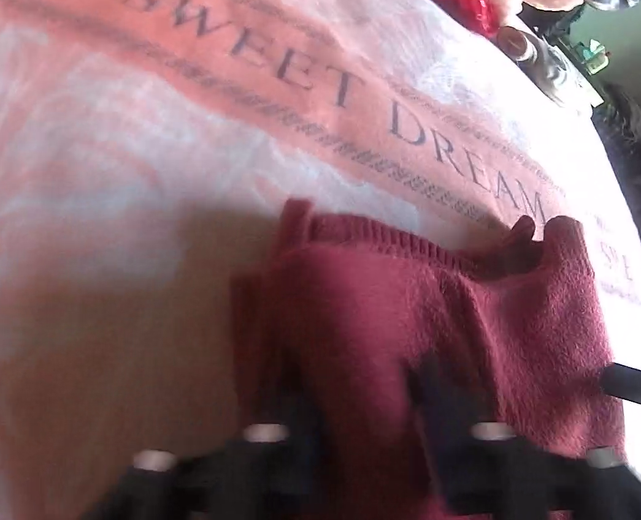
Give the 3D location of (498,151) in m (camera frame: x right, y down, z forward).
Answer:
(0.173, -0.109, 0.332)

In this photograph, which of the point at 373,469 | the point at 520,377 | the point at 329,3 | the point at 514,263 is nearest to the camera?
the point at 373,469

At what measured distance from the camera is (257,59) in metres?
0.215

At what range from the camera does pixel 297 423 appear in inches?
3.42

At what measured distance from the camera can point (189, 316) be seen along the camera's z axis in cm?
13.8

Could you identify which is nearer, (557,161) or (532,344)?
(532,344)

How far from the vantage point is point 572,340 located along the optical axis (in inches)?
6.64

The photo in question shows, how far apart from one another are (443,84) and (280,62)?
0.192 metres

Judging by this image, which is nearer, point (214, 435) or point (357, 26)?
point (214, 435)

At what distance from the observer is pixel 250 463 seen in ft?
0.231

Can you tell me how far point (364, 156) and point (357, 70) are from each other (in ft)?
0.289

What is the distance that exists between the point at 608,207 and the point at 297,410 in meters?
0.644

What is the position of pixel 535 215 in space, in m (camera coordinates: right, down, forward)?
(0.204, -0.044, 0.318)

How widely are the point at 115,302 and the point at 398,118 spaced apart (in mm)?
225

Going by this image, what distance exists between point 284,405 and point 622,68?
2.354 m

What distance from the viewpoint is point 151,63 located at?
6.86 inches

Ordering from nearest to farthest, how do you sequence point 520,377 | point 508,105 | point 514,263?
point 520,377 < point 514,263 < point 508,105

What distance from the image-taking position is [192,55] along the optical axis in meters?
0.190

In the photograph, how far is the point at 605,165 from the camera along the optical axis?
62.2 centimetres

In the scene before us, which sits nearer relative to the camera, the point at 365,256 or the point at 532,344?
the point at 365,256

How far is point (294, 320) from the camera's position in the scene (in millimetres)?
117

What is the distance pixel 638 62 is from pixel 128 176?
2379 millimetres

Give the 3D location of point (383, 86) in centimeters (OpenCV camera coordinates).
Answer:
(4.6, -13.6, 27.1)
